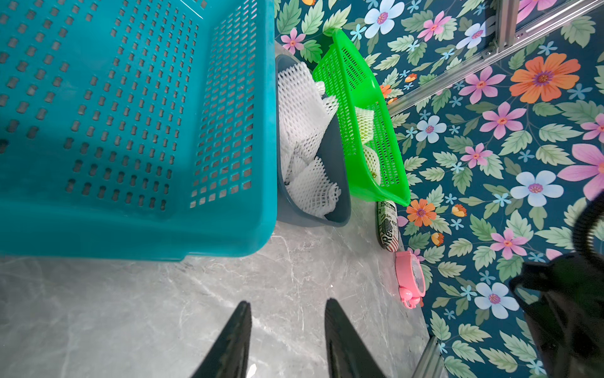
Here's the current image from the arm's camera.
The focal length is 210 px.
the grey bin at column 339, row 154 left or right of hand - right
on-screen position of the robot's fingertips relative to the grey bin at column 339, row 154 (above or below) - below
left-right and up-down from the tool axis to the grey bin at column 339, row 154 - 0.09 m to the right, 0.03 m down
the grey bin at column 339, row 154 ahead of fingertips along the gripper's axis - 0.30 m
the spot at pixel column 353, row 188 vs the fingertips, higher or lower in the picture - higher
